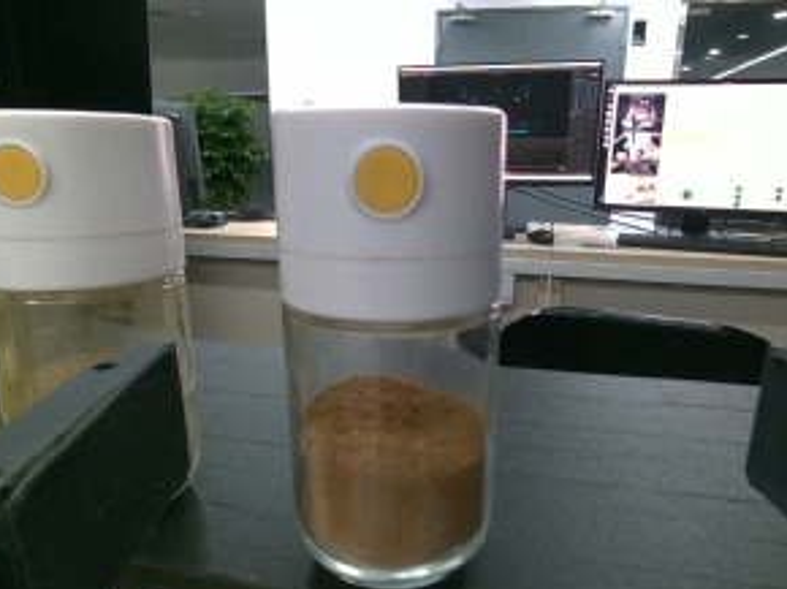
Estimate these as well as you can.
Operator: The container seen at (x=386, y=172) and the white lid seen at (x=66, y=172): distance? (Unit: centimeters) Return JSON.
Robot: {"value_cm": 9.1}
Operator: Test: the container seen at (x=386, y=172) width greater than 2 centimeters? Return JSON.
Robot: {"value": true}
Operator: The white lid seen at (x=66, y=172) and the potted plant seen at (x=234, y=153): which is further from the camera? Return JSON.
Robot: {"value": "potted plant"}
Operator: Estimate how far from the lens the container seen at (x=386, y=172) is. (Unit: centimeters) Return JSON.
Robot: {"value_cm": 12.5}
